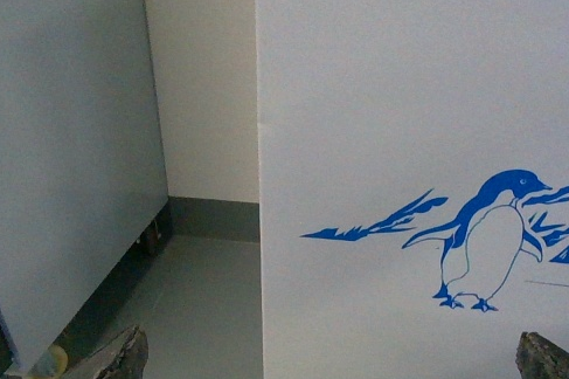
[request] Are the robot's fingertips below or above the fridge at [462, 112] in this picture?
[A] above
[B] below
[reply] B
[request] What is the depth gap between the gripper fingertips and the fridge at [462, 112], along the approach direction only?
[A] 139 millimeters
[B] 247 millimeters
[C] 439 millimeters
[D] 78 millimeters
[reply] B
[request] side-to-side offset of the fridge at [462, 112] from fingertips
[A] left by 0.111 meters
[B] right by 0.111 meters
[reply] B
